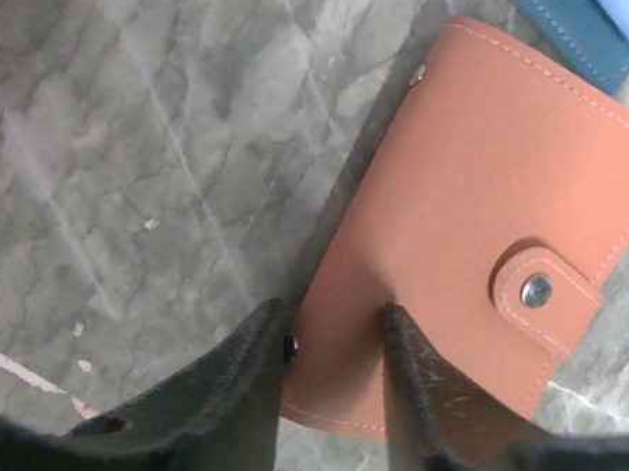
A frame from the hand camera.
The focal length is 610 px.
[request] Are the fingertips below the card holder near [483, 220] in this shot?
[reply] Yes.
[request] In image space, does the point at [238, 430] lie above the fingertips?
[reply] No.
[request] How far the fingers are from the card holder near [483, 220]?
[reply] It measures 4.4 cm.
